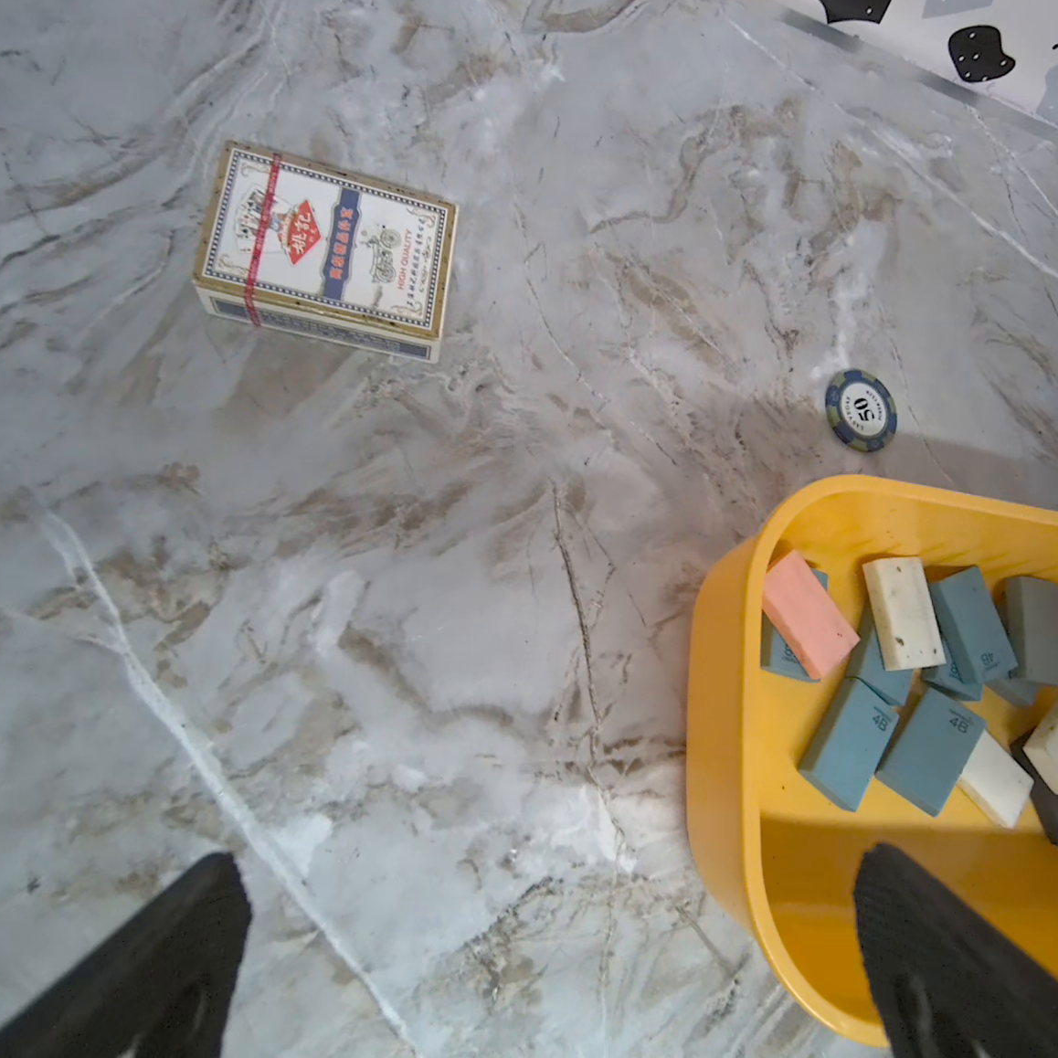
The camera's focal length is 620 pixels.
Measured lengthwise in real life, which is shorter, the poker chip or the storage box at (326, 248)?
Options: the storage box | the poker chip
Answer: the poker chip
Is the poker chip to the left or right of the storage box at (326, 248) in the image?
Options: left | right
Answer: right
The storage box at (326, 248) doesn't move. Which way, right or left, does the blue eraser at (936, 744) need to travel in the image to reach it?
Options: right | left
Answer: left
To put the blue eraser at the poker chip, which way in the frame must it move? Answer with up or down.
Options: up | down
Answer: up
